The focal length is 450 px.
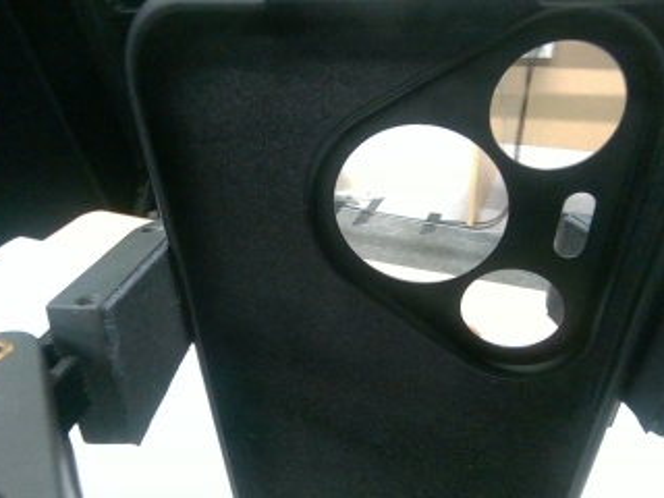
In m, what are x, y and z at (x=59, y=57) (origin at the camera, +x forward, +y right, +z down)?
(1.255, -0.751, -0.530)

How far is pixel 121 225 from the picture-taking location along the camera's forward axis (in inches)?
24.15

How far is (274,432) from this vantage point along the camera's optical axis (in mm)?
89

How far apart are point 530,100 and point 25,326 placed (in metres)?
1.29

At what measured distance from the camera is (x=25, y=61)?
118.2 centimetres

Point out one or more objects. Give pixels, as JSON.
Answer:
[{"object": "black phone case", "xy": [299, 364]}]

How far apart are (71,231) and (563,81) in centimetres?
122.3

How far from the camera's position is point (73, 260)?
526 millimetres

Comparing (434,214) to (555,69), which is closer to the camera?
(555,69)

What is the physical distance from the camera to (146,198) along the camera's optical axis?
153.8 cm

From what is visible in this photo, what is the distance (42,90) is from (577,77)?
144.2cm

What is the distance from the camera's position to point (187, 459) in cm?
31.1

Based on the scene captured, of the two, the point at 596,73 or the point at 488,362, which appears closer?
the point at 488,362

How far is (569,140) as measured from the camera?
128.6cm

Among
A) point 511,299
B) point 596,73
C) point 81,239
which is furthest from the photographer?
point 596,73

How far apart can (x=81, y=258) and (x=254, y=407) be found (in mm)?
518

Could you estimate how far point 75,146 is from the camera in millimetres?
1348

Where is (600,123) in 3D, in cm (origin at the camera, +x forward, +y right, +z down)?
(122.5, 74.7, -34.9)
